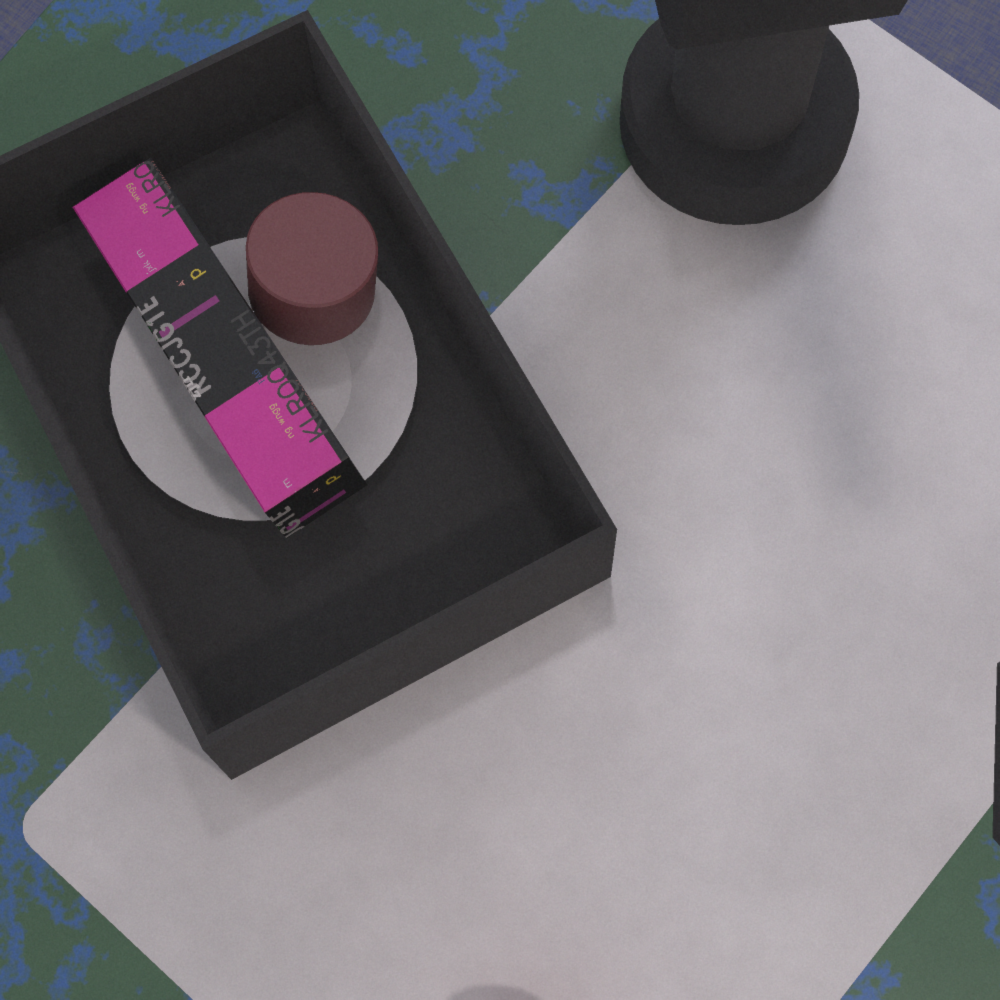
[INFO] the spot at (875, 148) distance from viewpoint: 926 mm
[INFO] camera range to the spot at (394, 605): 851 mm
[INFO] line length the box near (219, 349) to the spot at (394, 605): 144 mm
